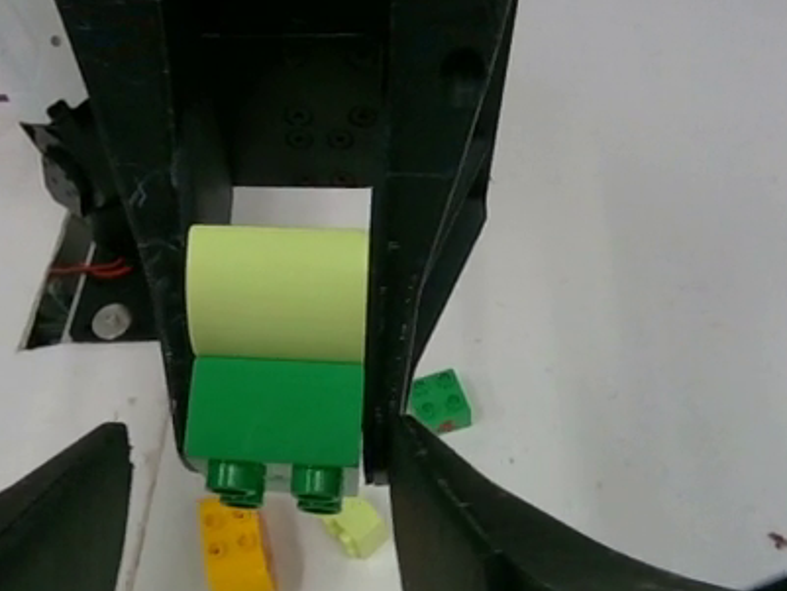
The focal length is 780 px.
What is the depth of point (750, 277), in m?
0.481
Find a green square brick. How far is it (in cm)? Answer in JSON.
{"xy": [254, 409], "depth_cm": 14.4}
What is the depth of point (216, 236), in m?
0.144
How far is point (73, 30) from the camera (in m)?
0.141
